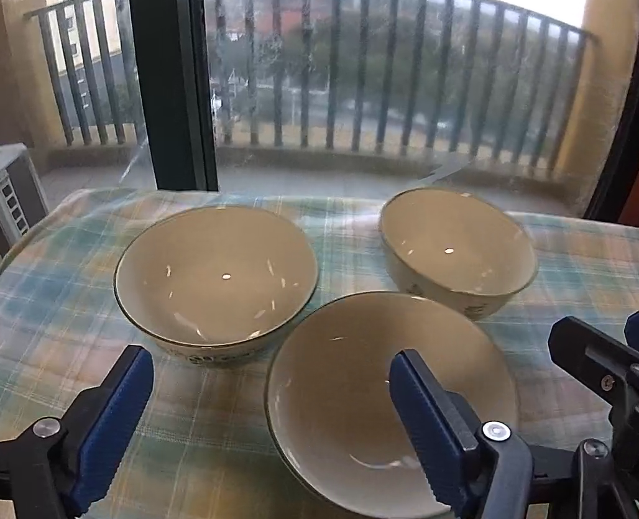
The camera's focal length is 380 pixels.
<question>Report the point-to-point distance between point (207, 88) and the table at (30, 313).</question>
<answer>402mm.</answer>
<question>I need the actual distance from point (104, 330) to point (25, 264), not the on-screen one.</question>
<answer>142mm.</answer>
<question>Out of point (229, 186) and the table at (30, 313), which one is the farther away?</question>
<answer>Point (229, 186).</answer>
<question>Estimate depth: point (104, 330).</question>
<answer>259mm.</answer>
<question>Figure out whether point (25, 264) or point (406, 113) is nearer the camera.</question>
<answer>Point (25, 264).</answer>
